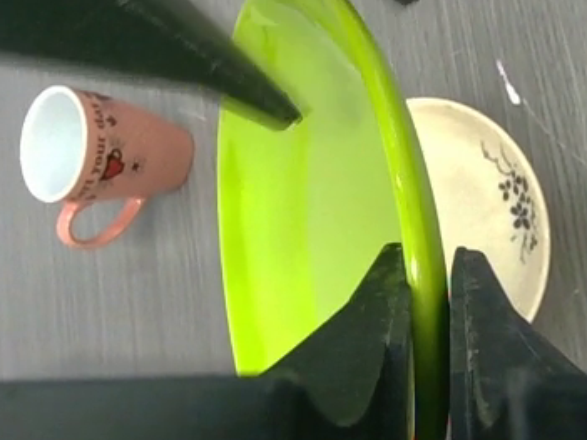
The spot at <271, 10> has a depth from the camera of 198 millimetres.
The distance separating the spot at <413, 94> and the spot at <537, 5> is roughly 85 millimetres.
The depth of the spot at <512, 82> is 357 millimetres.
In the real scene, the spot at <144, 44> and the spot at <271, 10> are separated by 88 millimetres, point to point.
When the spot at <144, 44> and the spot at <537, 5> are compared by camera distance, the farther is the spot at <537, 5>.
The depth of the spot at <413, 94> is 397 millimetres.
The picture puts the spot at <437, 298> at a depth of 114 millimetres.
